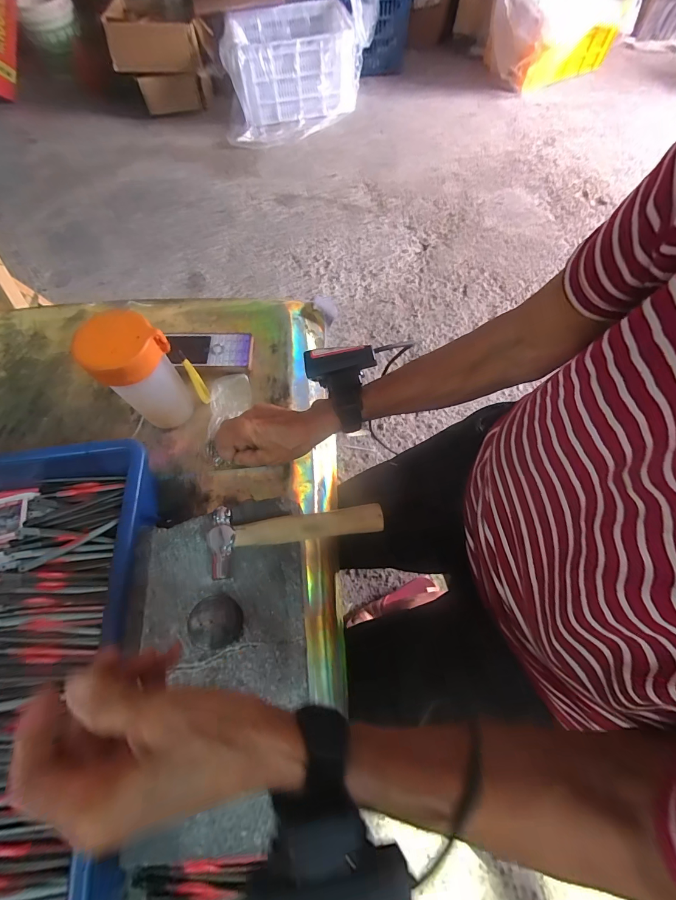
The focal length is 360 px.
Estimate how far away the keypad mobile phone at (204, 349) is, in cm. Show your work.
Edges: (170, 348), (252, 352)
Actual span across the view: about 10.5 cm
Span in the image = sqrt((252 - 170)^2 + (352 - 348)^2) = 82 px
Depth = focal length * actual span / span in the image = 360 * 10.5 / 82 = 46.1 cm
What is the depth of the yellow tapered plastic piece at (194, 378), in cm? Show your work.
Edges: (185, 357), (209, 404)
Actual span across the view: about 6.0 cm
Span in the image = sqrt((209 - 185)^2 + (404 - 357)^2) = 53 px
Depth = focal length * actual span / span in the image = 360 * 6.0 / 53 = 40.8 cm
